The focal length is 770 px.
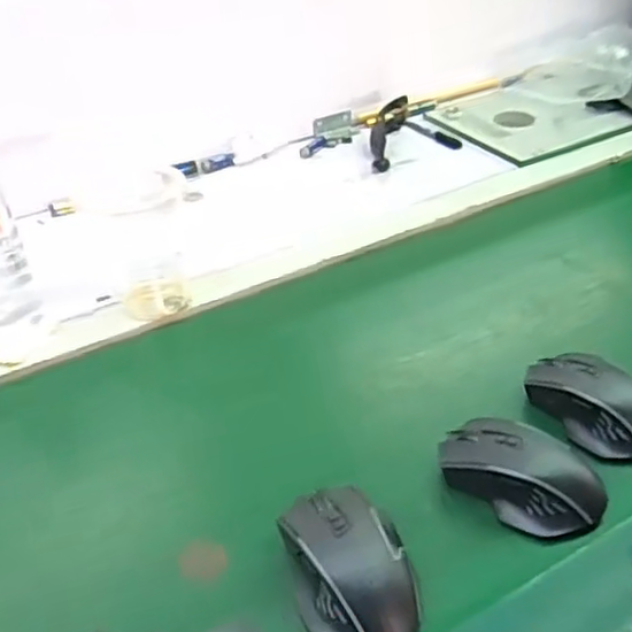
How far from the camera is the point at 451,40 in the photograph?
3.540 feet

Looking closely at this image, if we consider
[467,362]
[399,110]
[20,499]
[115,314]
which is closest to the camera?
[467,362]

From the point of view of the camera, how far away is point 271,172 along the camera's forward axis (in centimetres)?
98.3

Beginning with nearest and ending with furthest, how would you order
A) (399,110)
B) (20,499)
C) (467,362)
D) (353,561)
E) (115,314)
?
(353,561) < (467,362) < (115,314) < (20,499) < (399,110)

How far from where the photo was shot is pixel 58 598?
868 mm

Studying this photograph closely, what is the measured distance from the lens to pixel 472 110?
1079 millimetres

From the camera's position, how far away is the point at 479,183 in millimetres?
909

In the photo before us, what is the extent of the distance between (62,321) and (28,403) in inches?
5.96

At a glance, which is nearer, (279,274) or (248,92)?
(279,274)

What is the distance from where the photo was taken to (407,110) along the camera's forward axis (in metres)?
1.092

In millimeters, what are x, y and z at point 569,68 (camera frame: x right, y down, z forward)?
(390, -380, 1168)

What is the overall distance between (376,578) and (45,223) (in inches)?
24.74

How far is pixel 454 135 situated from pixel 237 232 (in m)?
0.348

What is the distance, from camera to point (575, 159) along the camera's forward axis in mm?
929

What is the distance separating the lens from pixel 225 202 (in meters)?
0.933

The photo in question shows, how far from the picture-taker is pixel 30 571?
0.862 meters

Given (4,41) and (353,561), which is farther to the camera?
(4,41)

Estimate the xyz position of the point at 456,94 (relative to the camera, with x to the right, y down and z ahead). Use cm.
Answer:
(20.8, -32.5, 113.0)

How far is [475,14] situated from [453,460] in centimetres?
76.8

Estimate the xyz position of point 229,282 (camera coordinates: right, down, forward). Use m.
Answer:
(-0.085, -0.034, 0.780)

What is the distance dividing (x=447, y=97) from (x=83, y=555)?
778mm

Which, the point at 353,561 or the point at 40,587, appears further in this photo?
the point at 40,587

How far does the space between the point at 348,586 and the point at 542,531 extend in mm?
146
